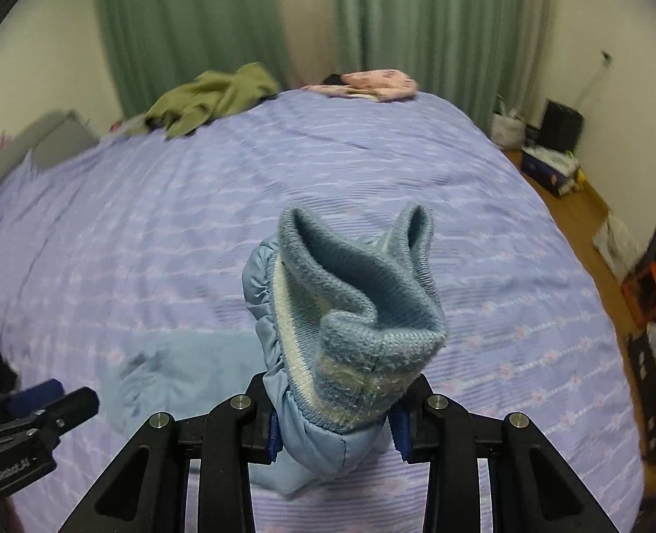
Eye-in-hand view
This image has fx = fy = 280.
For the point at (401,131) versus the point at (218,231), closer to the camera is the point at (218,231).
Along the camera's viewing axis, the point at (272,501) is 21.1 centimetres out.
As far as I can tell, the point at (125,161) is 77.2 centimetres from the camera.
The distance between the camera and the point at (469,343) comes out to 31.3 centimetres.
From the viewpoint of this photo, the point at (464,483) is 4.3 centimetres away.
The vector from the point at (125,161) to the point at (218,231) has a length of 71.5 centimetres.
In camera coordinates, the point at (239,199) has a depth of 50.2 centimetres.
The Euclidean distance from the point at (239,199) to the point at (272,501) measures 48.2 centimetres.
